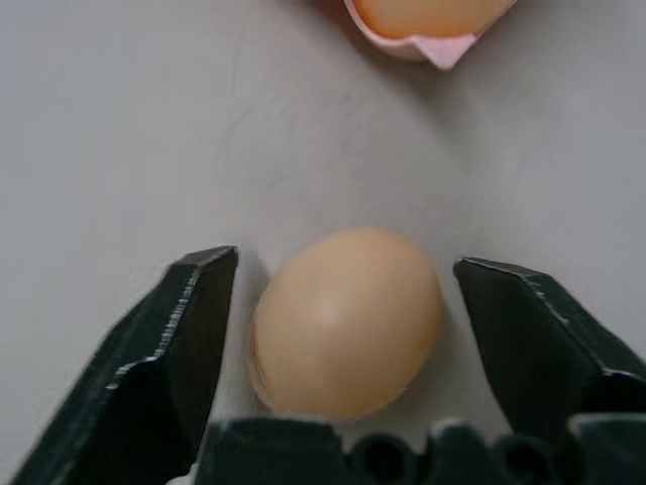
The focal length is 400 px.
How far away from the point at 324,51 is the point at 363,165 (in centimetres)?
4.2

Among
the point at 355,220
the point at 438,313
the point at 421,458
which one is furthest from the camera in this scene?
the point at 355,220

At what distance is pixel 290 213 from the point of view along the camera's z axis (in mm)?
116

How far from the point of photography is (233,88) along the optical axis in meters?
0.126

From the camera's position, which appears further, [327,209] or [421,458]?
[327,209]

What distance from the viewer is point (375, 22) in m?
0.102

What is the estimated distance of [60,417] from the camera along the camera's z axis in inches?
2.09

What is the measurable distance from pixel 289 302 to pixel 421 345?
0.098 feet

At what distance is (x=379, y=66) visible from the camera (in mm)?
128

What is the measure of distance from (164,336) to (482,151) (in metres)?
0.104

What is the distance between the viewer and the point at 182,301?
0.068m

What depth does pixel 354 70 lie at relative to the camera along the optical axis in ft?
0.418

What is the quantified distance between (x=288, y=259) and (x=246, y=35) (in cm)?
7.7

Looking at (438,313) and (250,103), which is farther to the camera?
(250,103)

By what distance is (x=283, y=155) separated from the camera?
0.120 meters

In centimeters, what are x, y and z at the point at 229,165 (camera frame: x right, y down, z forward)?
(-2.7, -2.3, 11.9)

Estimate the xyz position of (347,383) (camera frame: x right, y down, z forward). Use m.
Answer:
(0.006, 0.029, 0.080)

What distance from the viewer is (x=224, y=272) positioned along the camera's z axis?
0.092 metres

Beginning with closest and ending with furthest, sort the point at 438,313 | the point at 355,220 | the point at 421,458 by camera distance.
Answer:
the point at 421,458
the point at 438,313
the point at 355,220

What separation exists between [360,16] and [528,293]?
0.264 feet

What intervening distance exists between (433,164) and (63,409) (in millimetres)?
107

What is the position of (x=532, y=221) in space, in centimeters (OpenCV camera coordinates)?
(6.2, -0.6, 11.5)

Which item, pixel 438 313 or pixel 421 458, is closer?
pixel 421 458
